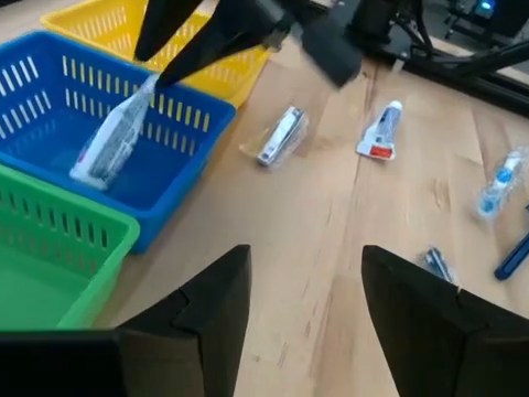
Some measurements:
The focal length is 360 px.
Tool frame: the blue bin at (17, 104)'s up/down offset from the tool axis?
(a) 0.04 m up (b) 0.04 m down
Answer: (a) 0.04 m up
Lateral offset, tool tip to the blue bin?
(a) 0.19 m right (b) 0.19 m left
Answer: (b) 0.19 m left
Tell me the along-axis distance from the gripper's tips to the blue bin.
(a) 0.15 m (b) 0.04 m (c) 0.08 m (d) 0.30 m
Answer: (a) 0.15 m
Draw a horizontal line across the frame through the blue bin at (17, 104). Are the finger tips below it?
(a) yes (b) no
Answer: (a) yes
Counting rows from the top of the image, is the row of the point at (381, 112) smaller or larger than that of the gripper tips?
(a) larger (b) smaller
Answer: (b) smaller
